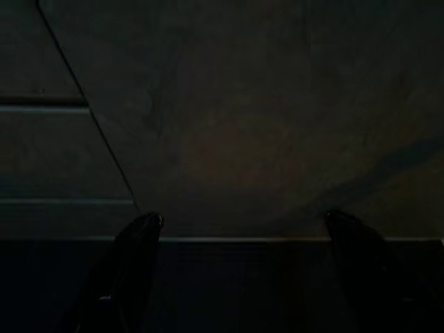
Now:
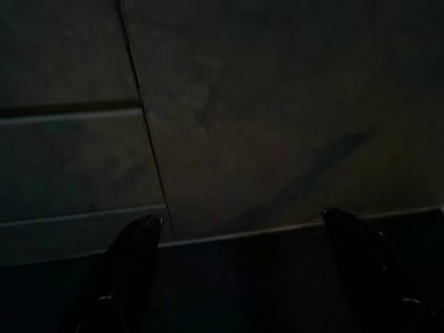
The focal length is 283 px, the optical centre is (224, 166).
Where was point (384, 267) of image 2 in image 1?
on the gripper
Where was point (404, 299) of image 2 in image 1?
on the gripper
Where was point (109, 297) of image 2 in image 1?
on the gripper
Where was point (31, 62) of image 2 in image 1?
out of view
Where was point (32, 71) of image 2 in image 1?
out of view
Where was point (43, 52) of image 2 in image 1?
out of view
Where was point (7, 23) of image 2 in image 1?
out of view
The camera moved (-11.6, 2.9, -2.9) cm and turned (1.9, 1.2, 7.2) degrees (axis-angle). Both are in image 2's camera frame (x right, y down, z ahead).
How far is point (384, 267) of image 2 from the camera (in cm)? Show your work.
Same point in image 1: it moves with the camera, so can't triangulate
Depth by eye ≈ 7.2 cm
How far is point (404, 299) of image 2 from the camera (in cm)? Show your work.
Same point in image 1: it moves with the camera, so can't triangulate
Depth by eye ≈ 6.4 cm
